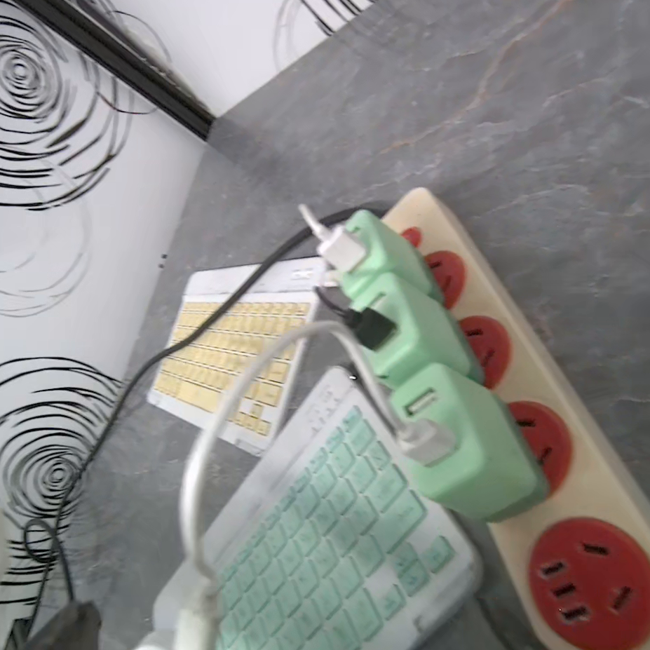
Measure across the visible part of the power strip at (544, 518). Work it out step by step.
Real span ≈ 4.9 cm
Edges: (499, 549), (623, 465)
Apparent span = √((623 − 499)² + (549 − 465)²) = 150 px
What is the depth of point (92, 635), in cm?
9.3
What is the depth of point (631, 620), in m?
0.135
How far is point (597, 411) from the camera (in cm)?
18.8
